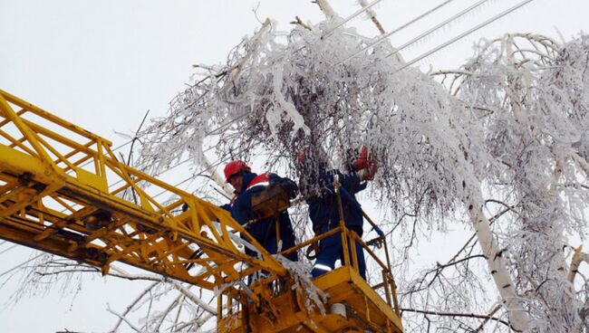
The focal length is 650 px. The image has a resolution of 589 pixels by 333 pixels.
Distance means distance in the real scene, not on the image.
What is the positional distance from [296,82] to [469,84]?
3.30 m

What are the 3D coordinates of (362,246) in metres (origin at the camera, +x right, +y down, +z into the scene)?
(0.79, 0.94, 7.68)

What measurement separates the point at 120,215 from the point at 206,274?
62.3 inches

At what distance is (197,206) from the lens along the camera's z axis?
21.9ft

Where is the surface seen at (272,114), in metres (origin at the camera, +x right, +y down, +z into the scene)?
(-0.23, -0.55, 6.89)

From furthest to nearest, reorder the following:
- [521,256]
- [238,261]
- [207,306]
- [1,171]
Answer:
1. [207,306]
2. [521,256]
3. [238,261]
4. [1,171]

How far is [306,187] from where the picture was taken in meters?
7.54

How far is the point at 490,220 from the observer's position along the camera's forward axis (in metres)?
9.61

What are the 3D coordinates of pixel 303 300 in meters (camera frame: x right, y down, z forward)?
(0.09, 1.39, 6.74)

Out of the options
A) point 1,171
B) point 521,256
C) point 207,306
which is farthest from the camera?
point 207,306

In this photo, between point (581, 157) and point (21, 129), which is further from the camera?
point (581, 157)

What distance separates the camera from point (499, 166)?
8.03 meters

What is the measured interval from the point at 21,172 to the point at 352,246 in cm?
351

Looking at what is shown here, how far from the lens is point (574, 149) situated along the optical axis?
8602mm

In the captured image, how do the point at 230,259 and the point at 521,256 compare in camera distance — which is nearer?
the point at 230,259

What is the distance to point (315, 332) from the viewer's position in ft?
22.1

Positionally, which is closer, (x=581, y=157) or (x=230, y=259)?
(x=230, y=259)

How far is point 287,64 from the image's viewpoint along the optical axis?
7.25 meters

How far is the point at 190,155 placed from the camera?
7828mm

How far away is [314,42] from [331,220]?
2.06 meters

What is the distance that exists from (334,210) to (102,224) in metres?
2.82

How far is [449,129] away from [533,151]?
2.06m

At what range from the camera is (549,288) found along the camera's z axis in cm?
802
